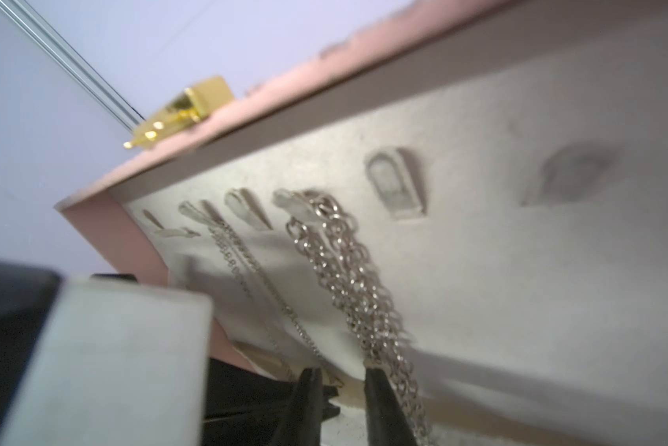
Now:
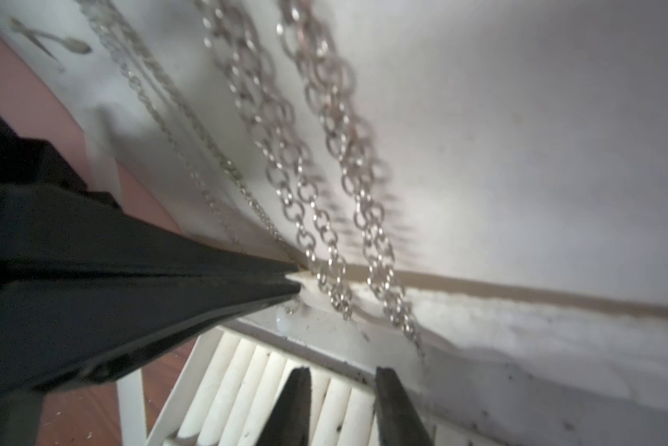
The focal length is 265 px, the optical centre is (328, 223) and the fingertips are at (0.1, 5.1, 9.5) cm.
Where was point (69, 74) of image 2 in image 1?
[172, 239]
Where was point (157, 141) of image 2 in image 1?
[229, 281]
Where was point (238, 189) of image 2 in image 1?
[293, 323]
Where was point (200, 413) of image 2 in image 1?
out of view
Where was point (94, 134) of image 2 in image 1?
[176, 270]
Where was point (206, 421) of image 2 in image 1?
out of view
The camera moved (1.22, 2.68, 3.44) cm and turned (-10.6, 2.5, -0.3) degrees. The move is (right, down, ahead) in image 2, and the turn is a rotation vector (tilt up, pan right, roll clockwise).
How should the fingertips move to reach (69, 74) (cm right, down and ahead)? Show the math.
Same point in image 1: (172, 239)
Lens distortion: small, but non-square pixels can throw off triangulation
Depth: about 9.9 cm
Right of the camera: about -9.7 cm
Down from the camera: about -5.2 cm
Offset = (right, down, depth) - fingertips = (-9.7, -5.2, 9.9) - (0.1, 5.1, 9.5) = (-9.8, -10.3, 0.4) cm
Would closing now pinch that exact spot? no
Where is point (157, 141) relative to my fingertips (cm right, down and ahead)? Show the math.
Same point in image 1: (229, 281)
Lens distortion: small, but non-square pixels can throw off triangulation
Depth: about 10.7 cm
Right of the camera: about -6.9 cm
Down from the camera: about -3.1 cm
Offset = (right, down, depth) - fingertips = (-6.9, -3.1, 10.7) - (0.1, 5.1, 9.5) = (-7.0, -8.2, 1.2) cm
Would closing now pinch that exact spot? no
